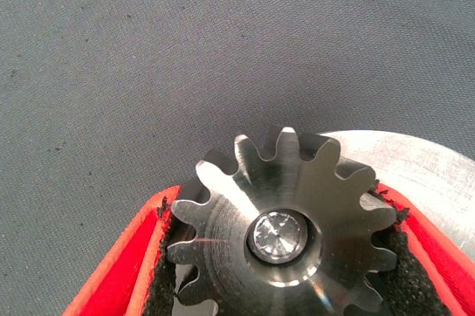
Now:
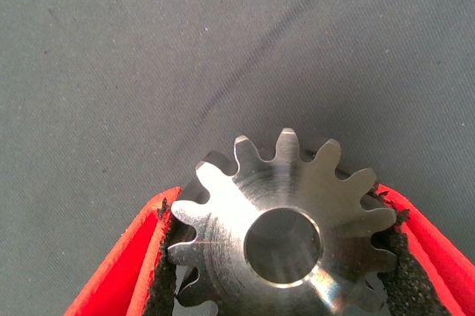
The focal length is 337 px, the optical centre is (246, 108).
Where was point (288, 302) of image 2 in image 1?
moved
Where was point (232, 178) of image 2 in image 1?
moved
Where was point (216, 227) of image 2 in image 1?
moved
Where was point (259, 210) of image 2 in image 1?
moved
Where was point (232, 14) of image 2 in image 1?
out of view
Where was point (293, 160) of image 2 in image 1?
moved
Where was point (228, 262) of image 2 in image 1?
moved
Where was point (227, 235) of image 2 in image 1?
moved
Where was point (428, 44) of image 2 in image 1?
out of view
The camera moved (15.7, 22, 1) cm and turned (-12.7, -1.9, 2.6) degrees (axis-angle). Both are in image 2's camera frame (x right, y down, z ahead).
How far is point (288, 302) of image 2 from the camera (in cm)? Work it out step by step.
Same point in image 1: it moved, so can't triangulate
Estimated depth: about 6.8 cm
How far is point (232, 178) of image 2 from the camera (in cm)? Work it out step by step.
Same point in image 1: it moved, so can't triangulate
Estimated depth: about 7.2 cm
